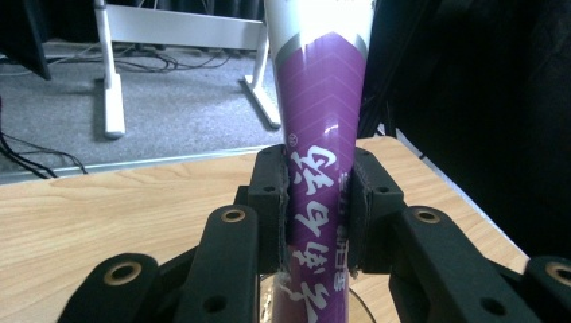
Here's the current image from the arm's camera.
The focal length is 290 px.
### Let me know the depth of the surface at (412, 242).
6.6 centimeters

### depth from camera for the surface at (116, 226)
26.2 centimeters

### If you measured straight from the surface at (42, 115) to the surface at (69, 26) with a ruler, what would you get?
73.6 centimeters

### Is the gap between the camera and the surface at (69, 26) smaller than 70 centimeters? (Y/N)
N

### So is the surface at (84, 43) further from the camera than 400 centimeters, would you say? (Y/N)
N

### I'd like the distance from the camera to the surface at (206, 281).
5.4 centimeters

